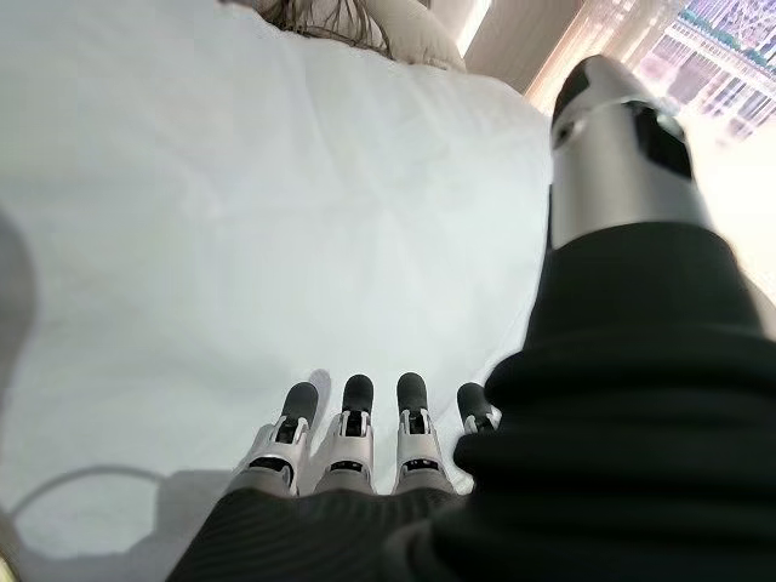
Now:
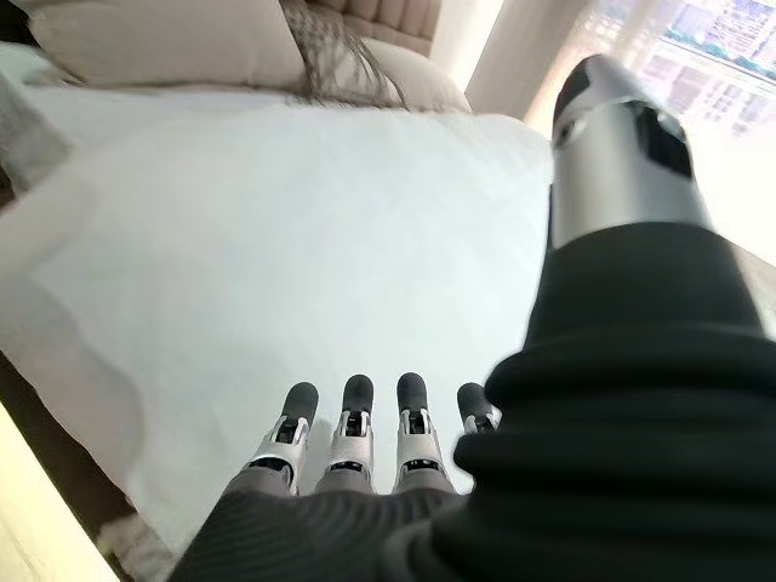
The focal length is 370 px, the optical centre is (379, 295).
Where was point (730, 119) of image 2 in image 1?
[730, 114]
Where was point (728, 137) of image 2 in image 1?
[726, 133]
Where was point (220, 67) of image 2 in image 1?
out of view
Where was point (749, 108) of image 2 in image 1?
[751, 105]
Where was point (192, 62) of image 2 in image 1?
out of view
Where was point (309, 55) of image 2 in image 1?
out of view
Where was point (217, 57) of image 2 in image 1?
out of view
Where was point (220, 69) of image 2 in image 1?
out of view
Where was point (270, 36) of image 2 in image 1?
out of view
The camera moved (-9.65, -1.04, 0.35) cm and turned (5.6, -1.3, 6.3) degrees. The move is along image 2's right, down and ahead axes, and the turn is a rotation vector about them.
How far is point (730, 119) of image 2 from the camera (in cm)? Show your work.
Match in image 1: (730, 114)
Lens distortion: small
Without the rotation = (730, 114) rotated by (-5.6, 1.3, -6.3) degrees = (710, 117)
Disparity in x = 710 - 730 = -20 px
Pixels from centre = 710 - 379 = 331 px
Depth = (focal length · move right - pixels from centre · move ahead) / disparity = (370 · (-9.65) - 331 · 0.35) / (-20) = (-3570.5 - 115.85) / (-20) = -3686.35 / (-20) = 184.3 cm
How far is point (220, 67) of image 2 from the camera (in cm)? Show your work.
Match in image 1: out of view, so can't triangulate
Depth ≈ 77.1 cm
